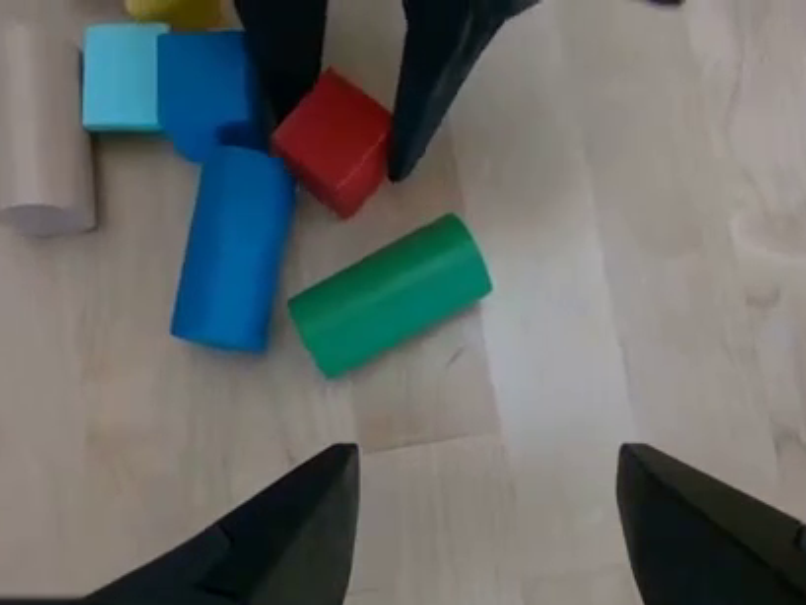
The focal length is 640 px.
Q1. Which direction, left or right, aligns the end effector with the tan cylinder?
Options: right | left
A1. left

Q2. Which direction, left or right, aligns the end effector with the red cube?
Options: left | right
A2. left

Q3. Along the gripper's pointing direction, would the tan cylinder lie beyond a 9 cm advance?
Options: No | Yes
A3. Yes

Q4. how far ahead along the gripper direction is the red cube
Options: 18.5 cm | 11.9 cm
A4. 11.9 cm

